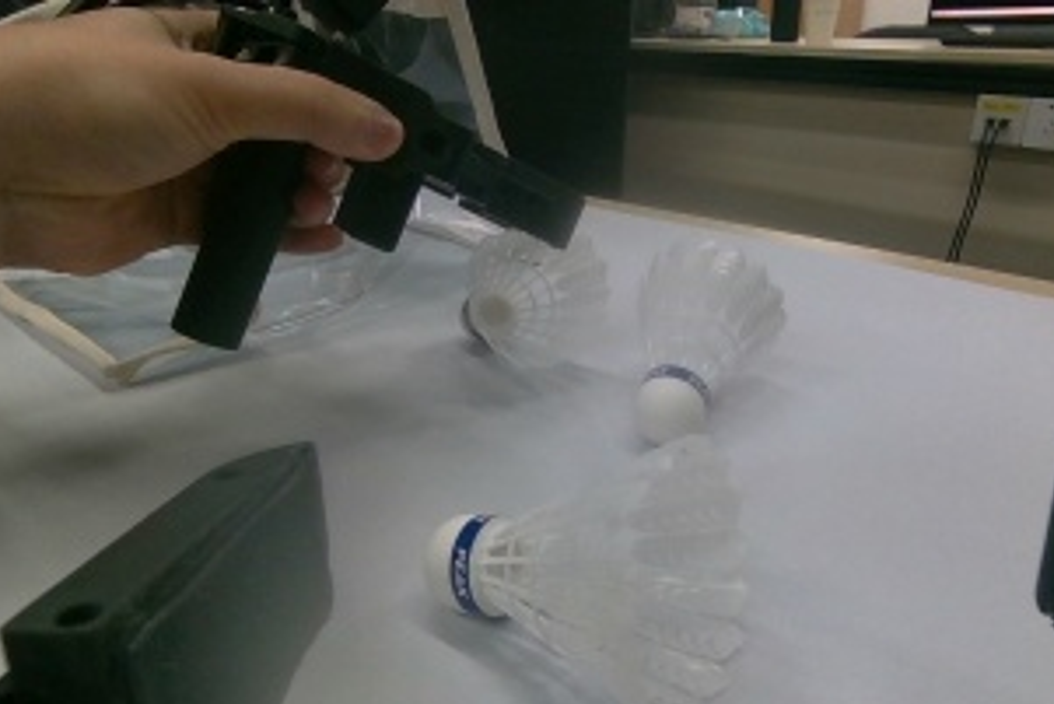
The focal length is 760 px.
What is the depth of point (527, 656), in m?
0.189
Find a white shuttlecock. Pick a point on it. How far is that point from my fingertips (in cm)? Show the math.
Where the fingertips would meet: at (675, 463), depth ~ 11.2 cm
White shuttlecock: at (712, 299), depth ~ 28.9 cm
Ahead = object depth - fingertip depth = 28.9 - 11.2 = 17.7 cm
Right of the fingertips ~ 2.8 cm
Down from the fingertips ~ -5.2 cm
Straight-line distance = sqrt(ahead**2 + right**2 + down**2) = sqrt(17.7**2 + 2.8**2 + (-5.2)**2) = 18.7 cm
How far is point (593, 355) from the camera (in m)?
0.352
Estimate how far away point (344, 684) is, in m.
0.181
